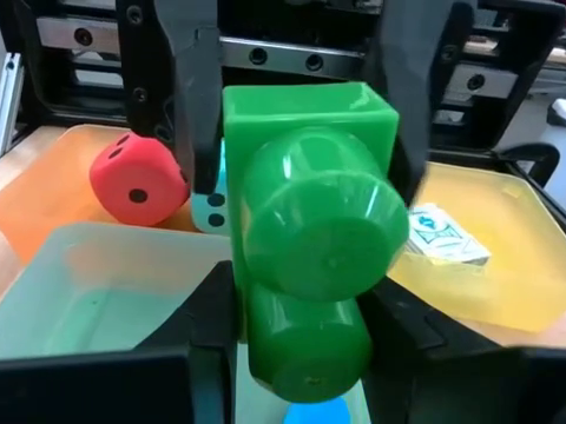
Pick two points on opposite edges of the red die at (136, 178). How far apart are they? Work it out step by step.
Physical size ≈ 8.6 cm
Edges: (113, 144), (163, 219)
Apparent size = √((163 - 113)² + (219 - 144)²) = 90 px
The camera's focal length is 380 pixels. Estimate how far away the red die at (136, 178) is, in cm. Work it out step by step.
Distance from the camera = focal length × physical size / apparent size = 380 × 8.6 / 90 = 36.3 cm
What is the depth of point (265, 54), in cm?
13.5
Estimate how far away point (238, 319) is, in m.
0.091
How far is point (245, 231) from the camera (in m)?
0.073
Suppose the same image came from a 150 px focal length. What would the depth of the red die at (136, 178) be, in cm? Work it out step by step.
Distance from the camera = focal length × physical size / apparent size = 150 × 8.6 / 90 = 14.3 cm
